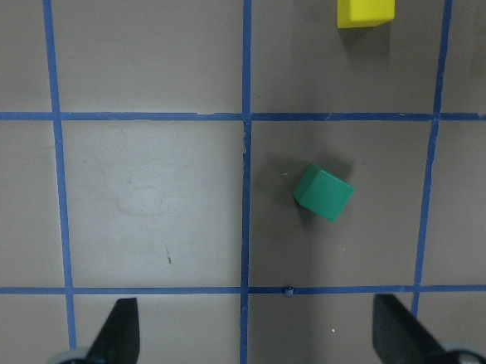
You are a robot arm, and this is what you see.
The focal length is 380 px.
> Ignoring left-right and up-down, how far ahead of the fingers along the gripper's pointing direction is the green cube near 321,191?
Around 29 cm
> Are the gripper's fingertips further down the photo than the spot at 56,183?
Yes
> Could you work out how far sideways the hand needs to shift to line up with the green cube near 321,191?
10 cm right
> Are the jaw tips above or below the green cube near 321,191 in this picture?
Below
